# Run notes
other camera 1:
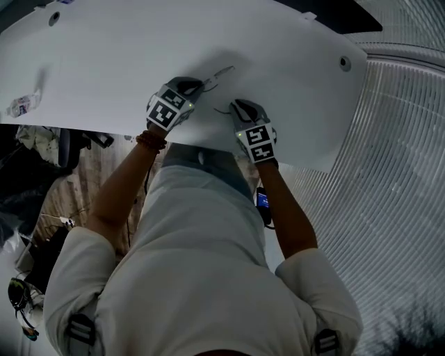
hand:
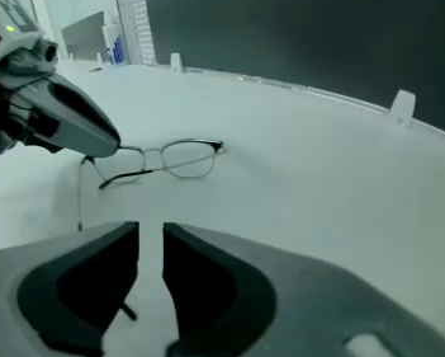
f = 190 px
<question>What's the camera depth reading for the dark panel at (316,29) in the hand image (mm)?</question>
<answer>294 millimeters.</answer>
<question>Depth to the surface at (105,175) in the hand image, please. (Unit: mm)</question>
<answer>213 millimeters.</answer>
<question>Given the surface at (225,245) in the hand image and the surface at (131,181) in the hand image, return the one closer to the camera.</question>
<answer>The surface at (225,245) in the hand image.</answer>
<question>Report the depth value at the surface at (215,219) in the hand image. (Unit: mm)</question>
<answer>190 millimeters.</answer>
